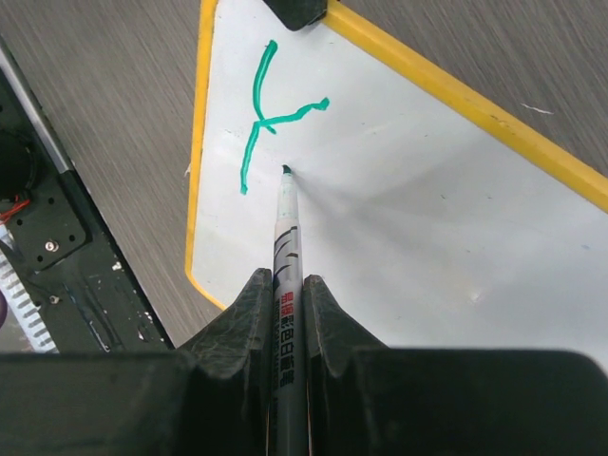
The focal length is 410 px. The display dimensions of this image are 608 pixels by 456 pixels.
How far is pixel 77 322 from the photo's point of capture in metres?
0.391

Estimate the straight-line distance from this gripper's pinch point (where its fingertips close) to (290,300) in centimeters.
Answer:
2.3

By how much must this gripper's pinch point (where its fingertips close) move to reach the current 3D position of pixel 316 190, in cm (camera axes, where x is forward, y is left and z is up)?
(2.6, -1.1, 3.6)

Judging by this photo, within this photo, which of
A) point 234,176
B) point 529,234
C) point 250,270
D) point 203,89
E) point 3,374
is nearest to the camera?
point 3,374

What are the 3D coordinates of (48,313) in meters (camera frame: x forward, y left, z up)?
(0.394, 0.249, -0.084)

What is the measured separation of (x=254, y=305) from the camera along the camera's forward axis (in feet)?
0.363

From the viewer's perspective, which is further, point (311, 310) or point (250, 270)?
point (250, 270)

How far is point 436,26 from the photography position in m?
0.335

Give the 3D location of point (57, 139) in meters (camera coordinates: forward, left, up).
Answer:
(0.389, 0.236, 0.085)

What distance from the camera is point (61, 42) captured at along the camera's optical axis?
14.95 inches

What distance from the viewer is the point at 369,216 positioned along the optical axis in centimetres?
17.4

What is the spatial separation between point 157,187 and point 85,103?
106 millimetres

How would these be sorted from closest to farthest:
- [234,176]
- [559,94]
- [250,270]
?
[234,176] < [250,270] < [559,94]

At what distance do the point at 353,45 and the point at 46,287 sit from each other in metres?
0.396

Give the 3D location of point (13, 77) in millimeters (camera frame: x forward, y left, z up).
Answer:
(385, 277, 144)

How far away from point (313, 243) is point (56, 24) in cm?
35.4

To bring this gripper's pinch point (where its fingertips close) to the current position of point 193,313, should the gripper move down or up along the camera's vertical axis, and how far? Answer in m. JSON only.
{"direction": "down", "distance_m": 0.059}

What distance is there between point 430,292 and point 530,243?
0.197ft

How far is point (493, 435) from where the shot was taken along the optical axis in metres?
0.031

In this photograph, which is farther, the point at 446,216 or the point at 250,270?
the point at 250,270

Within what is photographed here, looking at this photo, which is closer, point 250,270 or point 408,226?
point 408,226

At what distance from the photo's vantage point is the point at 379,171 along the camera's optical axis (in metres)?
0.152

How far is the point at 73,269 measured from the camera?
38.9cm

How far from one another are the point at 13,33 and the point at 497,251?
462mm

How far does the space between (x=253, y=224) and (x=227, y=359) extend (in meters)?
0.149

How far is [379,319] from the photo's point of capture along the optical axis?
22.9cm

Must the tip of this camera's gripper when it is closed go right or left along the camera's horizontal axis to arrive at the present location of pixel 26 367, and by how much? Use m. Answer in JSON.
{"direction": "left", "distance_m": 0.018}
